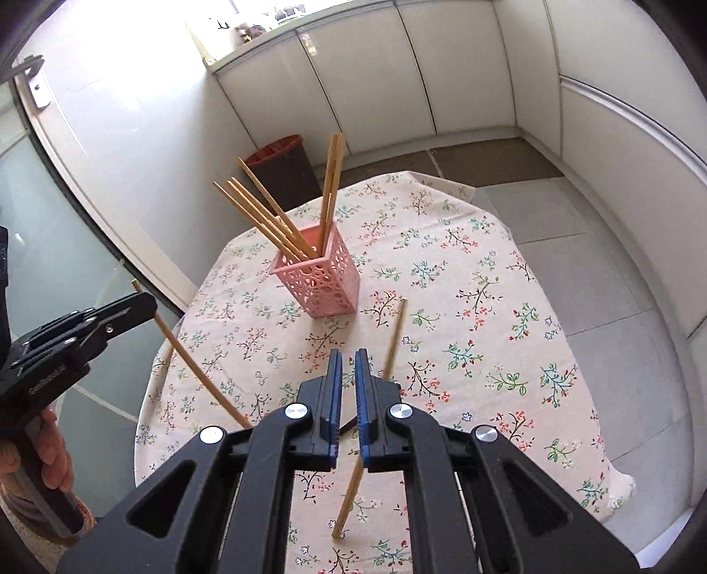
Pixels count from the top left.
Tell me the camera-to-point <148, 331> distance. 43.4 cm
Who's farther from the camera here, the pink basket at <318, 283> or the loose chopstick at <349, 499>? the pink basket
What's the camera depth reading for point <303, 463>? 6.4 cm
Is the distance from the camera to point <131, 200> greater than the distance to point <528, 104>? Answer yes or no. no
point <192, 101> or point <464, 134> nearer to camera point <192, 101>
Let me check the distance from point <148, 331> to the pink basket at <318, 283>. 39.4 cm
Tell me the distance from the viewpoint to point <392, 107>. 94.4 cm
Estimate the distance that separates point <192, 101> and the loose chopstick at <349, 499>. 117.4 cm
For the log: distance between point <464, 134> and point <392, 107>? 35.7 cm
